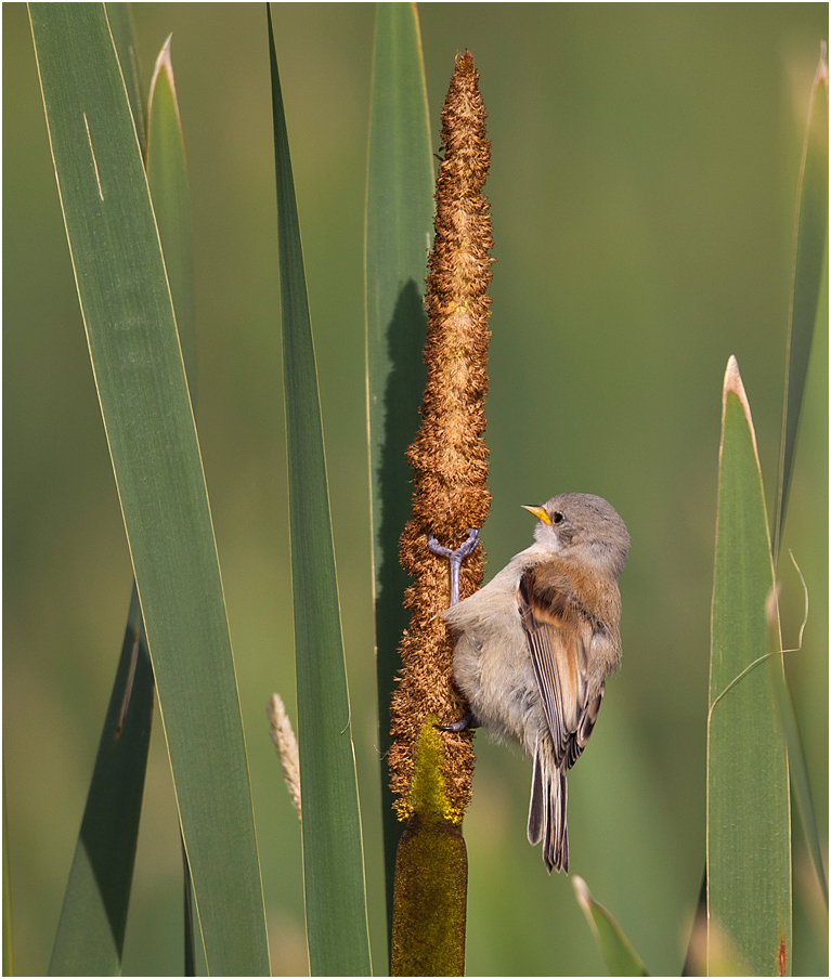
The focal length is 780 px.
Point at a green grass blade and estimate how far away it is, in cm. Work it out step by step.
Pixel: (314, 621)
Endpoints: (269, 10), (340, 971)
Apparent size = √((340 − 269)² + (971 − 10)²) = 964 px
Physical size ≈ 23.3 cm
Distance from the camera = focal length × physical size / apparent size = 780 × 23.3 / 964 = 18.9 cm
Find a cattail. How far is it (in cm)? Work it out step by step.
Pixel: (449, 446)
Endpoints: (411, 814), (470, 56)
Apparent size = √((470 − 411)² + (814 − 56)²) = 760 px
Physical size ≈ 21.2 cm
Distance from the camera = focal length × physical size / apparent size = 780 × 21.2 / 760 = 21.8 cm
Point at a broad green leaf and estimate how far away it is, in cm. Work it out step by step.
Pixel: (154, 471)
Endpoints: (69, 10), (245, 971)
Apparent size = √((245 − 69)² + (971 − 10)²) = 977 px
Physical size ≈ 23.1 cm
Distance from the camera = focal length × physical size / apparent size = 780 × 23.1 / 977 = 18.4 cm
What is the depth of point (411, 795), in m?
0.21
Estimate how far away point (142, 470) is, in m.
0.18
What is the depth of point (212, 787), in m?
0.18
